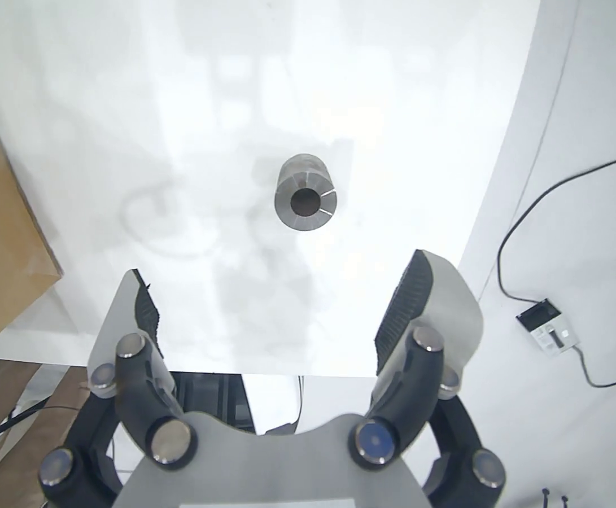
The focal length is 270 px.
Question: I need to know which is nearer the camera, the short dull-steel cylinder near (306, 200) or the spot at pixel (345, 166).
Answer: The short dull-steel cylinder near (306, 200)

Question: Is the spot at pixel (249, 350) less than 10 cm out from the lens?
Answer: No

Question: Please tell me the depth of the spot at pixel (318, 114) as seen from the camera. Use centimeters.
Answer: 19 cm

